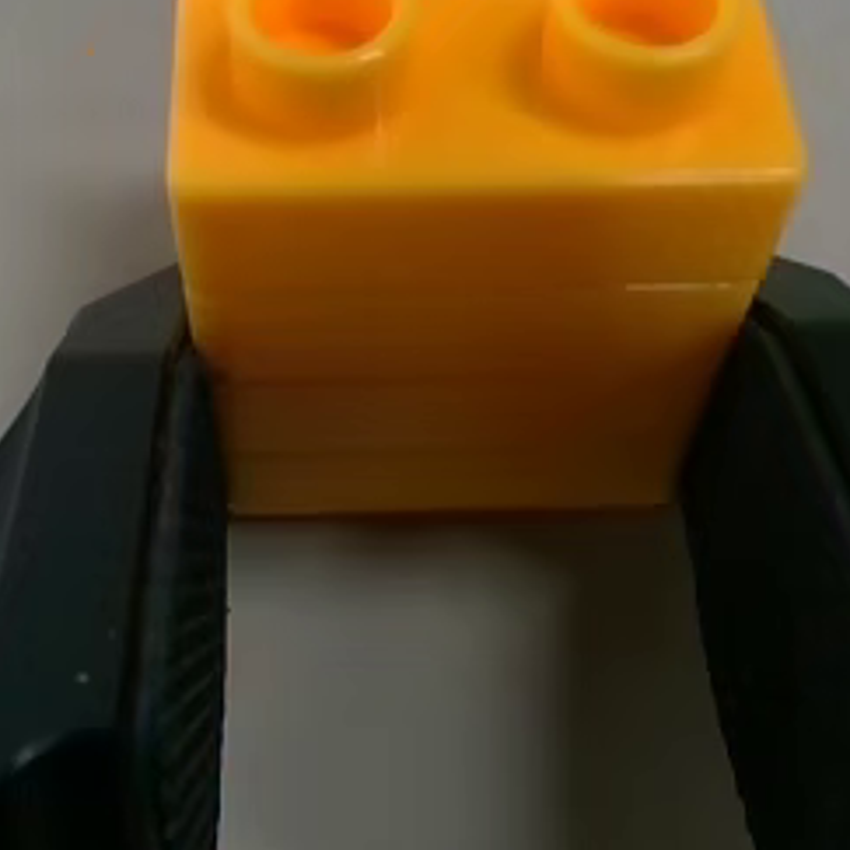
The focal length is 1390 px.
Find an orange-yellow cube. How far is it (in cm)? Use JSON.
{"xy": [477, 134], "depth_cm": 7.1}
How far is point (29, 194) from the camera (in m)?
0.112
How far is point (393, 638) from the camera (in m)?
0.090
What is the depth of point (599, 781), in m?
0.085
